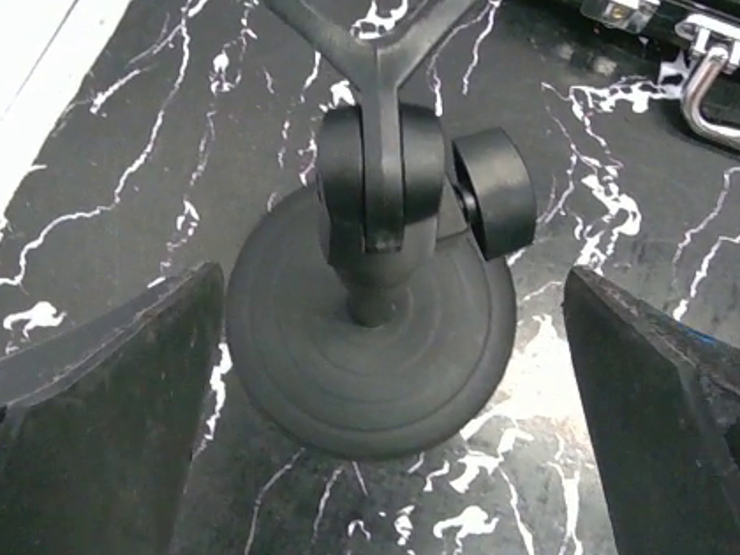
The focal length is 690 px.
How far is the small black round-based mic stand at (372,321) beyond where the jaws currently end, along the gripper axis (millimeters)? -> 58 millimeters from the fingertips.
